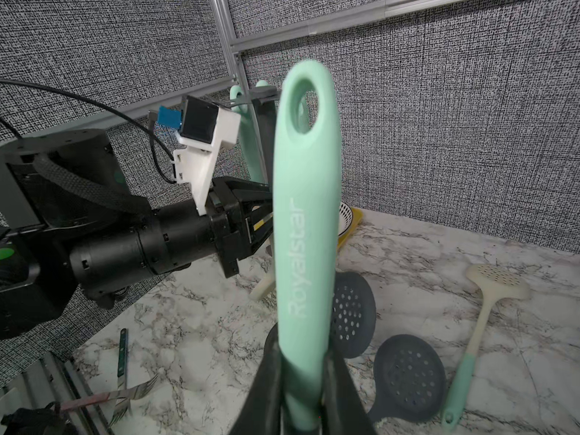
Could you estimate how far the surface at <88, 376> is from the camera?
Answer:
533 millimeters
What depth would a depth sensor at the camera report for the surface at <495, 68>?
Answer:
452 millimeters
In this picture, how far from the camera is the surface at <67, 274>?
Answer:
214 millimeters
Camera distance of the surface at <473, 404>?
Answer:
351 millimeters
